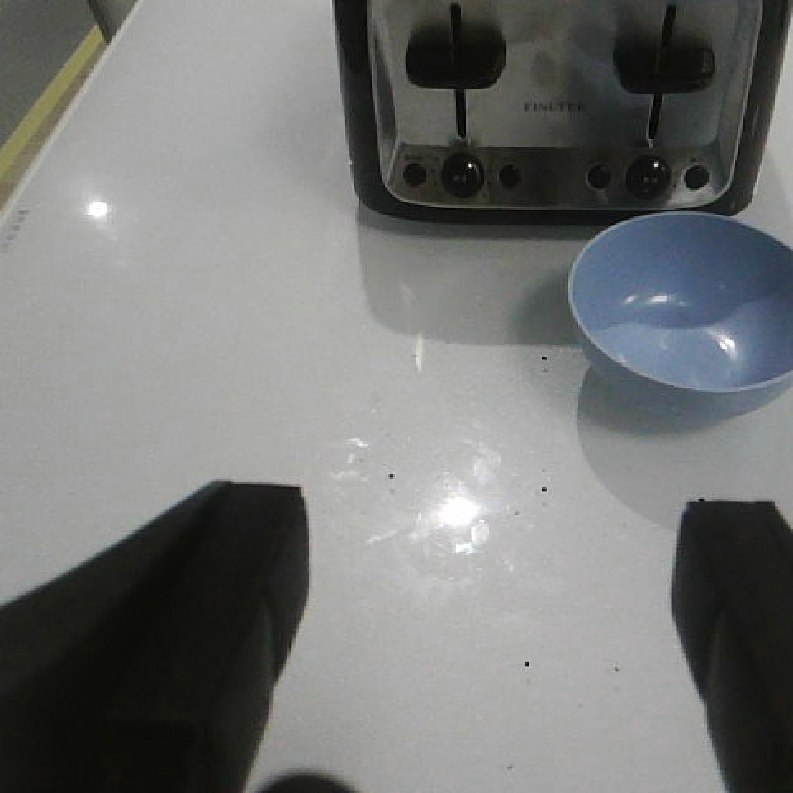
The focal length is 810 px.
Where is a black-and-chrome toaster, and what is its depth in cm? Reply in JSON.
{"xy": [496, 111], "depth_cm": 48.1}
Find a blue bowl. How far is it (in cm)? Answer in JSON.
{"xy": [702, 318], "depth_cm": 47.8}
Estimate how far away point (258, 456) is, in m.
0.424
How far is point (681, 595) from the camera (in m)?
0.109
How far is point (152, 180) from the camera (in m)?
0.589
